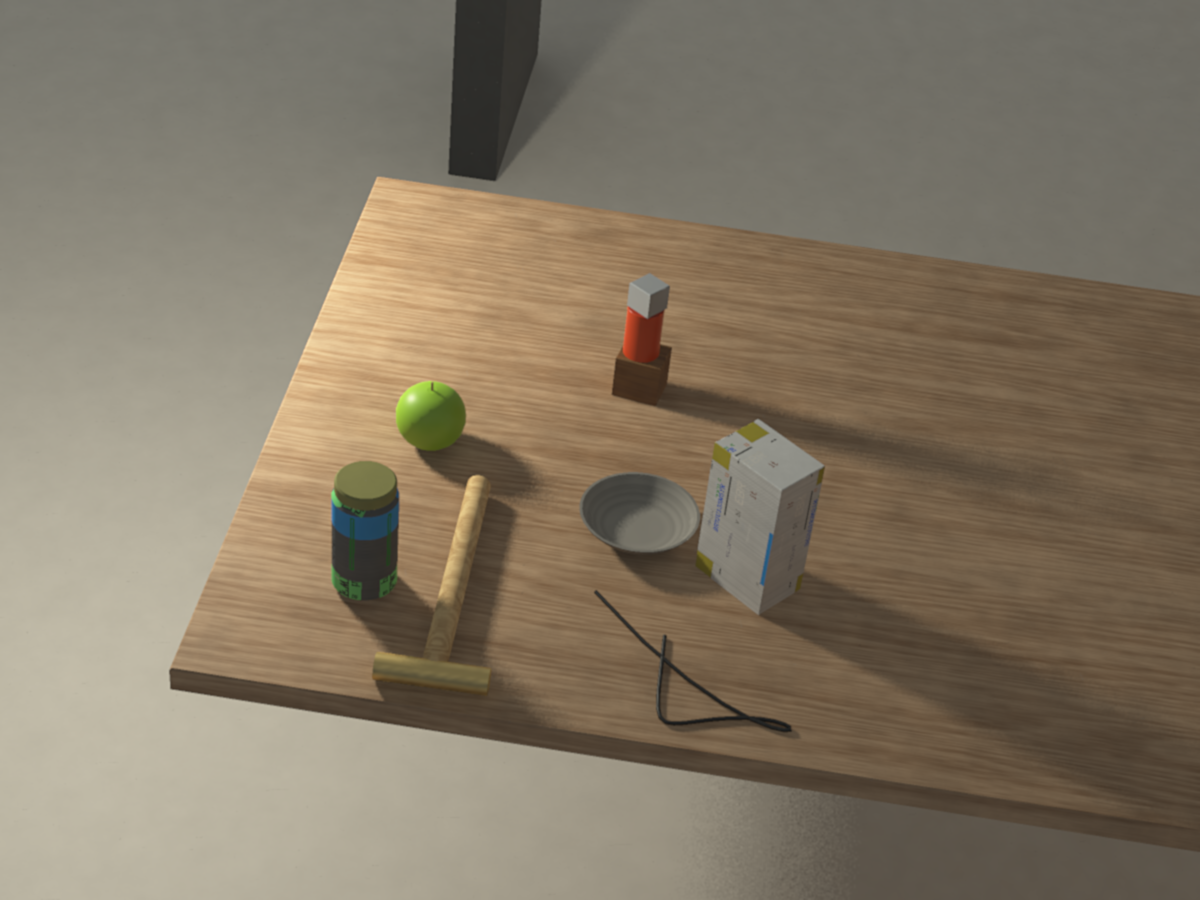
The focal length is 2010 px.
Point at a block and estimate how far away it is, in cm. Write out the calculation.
Pixel: (641, 377)
Edge pixels: (614, 369), (667, 376)
Span in the image = sqrt((667 - 614)^2 + (376 - 369)^2) = 53 px
Physical span ≈ 6.1 cm
Distance from the camera = focal length * physical span / span in the image = 2010 * 6.1 / 53 = 231.3 cm
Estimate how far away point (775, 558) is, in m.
1.992
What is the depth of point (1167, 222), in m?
4.172
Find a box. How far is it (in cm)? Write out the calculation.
Pixel: (758, 515)
Edge pixels: (740, 600), (774, 430)
Span in the image = sqrt((774 - 740)^2 + (600 - 430)^2) = 173 px
Physical span ≈ 18.2 cm
Distance from the camera = focal length * physical span / span in the image = 2010 * 18.2 / 173 = 211.5 cm
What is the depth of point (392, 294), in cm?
240.9
